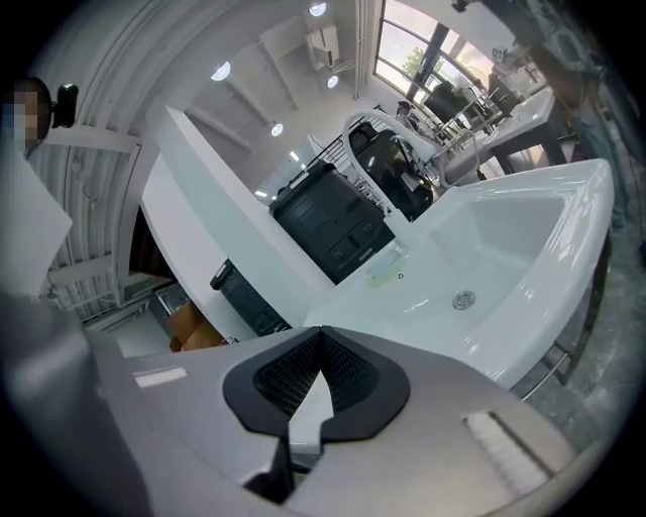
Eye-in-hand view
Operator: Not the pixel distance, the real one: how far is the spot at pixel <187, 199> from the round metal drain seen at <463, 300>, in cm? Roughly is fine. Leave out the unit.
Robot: 112
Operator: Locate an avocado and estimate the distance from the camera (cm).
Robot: no avocado in this image
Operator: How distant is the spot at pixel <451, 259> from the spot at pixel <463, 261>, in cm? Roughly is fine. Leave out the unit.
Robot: 4
